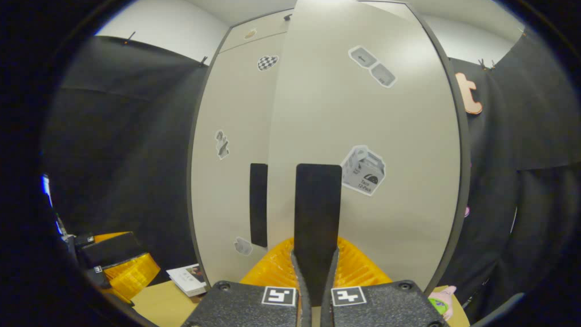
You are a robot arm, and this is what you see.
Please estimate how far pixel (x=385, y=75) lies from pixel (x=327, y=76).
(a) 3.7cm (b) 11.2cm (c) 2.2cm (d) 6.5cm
(d)
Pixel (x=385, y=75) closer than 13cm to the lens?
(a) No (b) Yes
(a)
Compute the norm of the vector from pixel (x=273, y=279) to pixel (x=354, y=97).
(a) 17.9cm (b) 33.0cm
(a)
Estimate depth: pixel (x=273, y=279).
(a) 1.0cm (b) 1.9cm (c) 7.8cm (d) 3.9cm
(c)
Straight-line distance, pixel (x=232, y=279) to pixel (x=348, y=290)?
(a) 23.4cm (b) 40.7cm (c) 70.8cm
(b)
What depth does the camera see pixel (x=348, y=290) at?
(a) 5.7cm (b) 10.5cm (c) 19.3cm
(a)
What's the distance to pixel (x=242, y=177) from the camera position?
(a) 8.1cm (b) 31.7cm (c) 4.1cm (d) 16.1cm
(b)
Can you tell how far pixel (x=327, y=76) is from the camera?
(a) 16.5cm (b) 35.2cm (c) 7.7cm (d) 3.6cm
(a)
